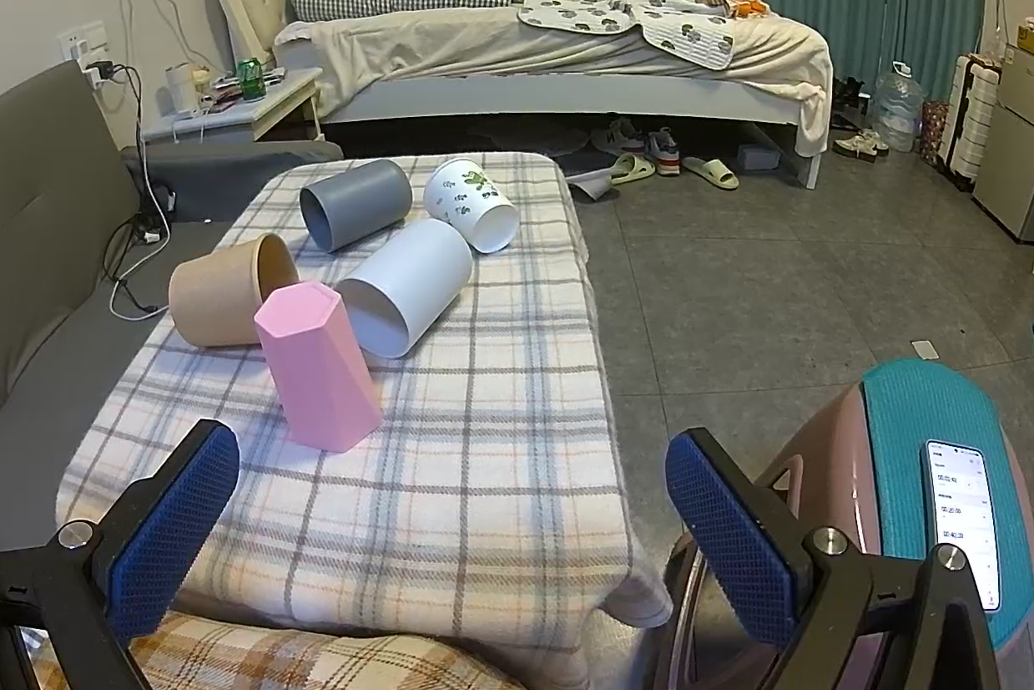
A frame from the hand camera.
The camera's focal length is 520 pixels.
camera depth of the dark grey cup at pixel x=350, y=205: 48.9 cm.
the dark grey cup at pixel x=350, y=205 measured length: 11.8 cm.
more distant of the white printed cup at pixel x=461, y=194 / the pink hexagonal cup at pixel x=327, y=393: The white printed cup.
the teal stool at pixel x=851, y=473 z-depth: 29.7 cm.
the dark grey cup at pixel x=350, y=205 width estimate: 6.7 cm.
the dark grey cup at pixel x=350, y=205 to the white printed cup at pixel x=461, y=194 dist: 10.8 cm.
